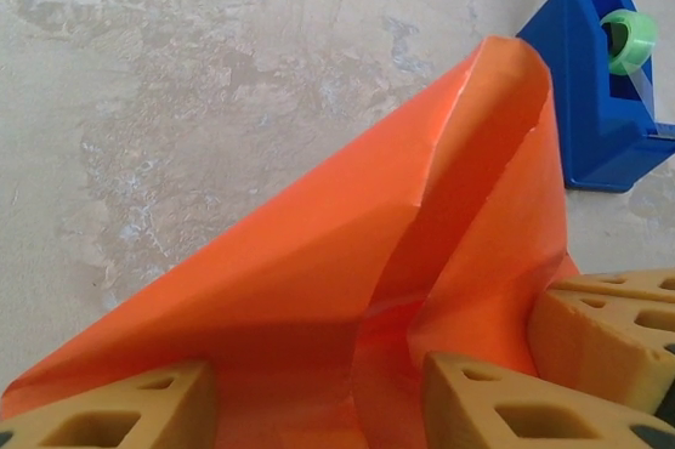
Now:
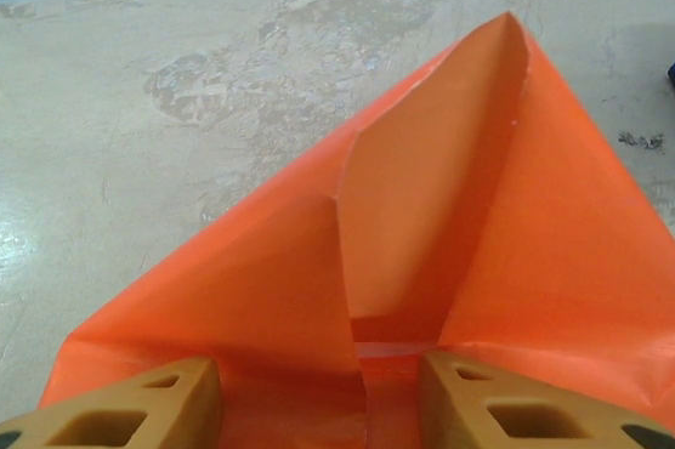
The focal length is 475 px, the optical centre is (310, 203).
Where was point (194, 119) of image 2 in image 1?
[64, 31]
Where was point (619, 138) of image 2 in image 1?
hidden
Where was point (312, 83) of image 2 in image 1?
[200, 5]
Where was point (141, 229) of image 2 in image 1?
[7, 158]
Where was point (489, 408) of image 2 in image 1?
on the gripper
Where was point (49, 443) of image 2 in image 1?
on the gripper
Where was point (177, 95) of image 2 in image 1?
out of view
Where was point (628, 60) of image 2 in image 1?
[486, 22]
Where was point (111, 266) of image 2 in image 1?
out of view
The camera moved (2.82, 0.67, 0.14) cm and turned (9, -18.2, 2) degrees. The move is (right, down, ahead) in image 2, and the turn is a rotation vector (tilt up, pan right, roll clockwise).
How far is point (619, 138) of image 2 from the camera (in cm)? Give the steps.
Match in image 1: hidden, so can't triangulate
Depth by eye ≈ 32.1 cm
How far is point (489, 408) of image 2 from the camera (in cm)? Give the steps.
Match in image 1: it moves with the camera, so can't triangulate
Depth by eye ≈ 7.0 cm
